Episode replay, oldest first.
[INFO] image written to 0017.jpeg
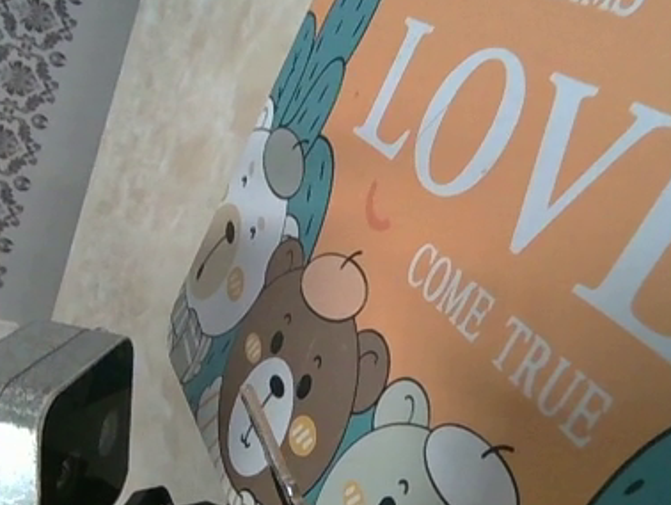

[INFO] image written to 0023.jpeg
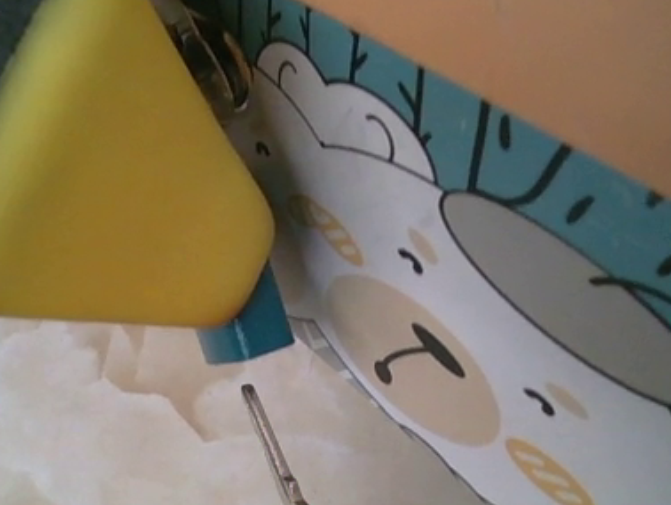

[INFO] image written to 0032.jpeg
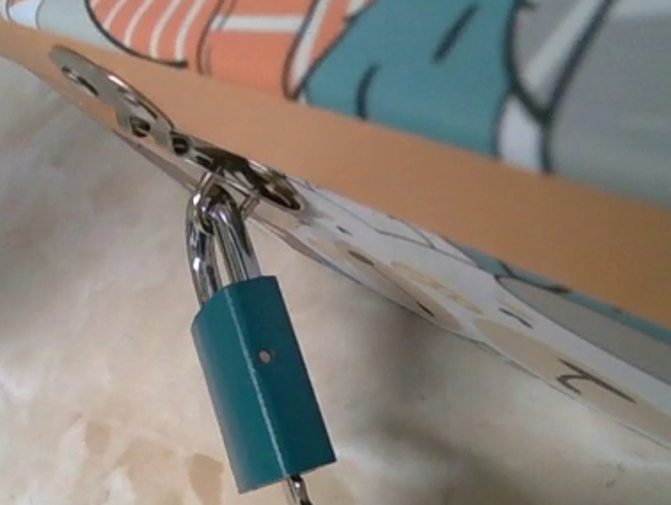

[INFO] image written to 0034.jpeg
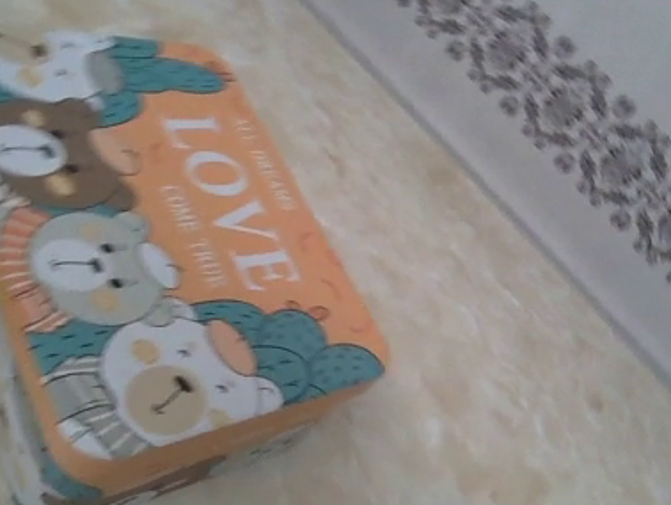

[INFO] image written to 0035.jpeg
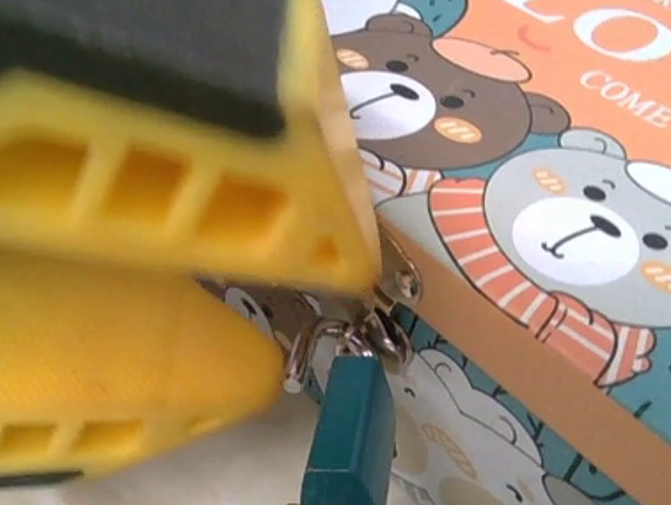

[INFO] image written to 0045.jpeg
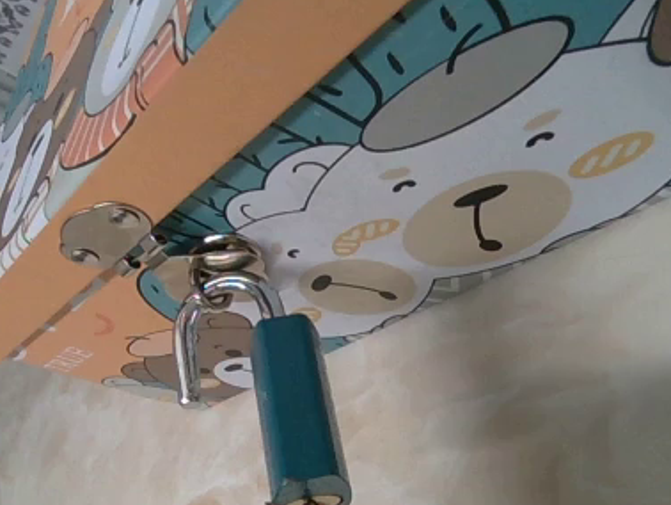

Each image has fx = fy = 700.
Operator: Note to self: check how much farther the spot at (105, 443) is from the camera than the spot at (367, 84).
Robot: 16.0cm.
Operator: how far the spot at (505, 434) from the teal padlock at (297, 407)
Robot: 4.2cm.
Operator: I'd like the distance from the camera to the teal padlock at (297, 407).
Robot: 9.4cm.
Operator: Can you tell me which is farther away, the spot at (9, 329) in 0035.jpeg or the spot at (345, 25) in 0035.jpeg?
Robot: The spot at (345, 25) in 0035.jpeg.
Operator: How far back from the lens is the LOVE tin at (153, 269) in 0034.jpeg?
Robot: 23.1cm.
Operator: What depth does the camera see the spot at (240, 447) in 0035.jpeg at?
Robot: 16.3cm.
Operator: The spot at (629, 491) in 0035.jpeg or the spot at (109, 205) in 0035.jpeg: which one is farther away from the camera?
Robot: The spot at (629, 491) in 0035.jpeg.
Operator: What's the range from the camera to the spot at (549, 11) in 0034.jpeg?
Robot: 51.1cm.
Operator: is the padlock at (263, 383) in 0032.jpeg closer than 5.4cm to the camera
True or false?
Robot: False.
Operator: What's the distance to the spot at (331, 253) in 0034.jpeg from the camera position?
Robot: 28.5cm.
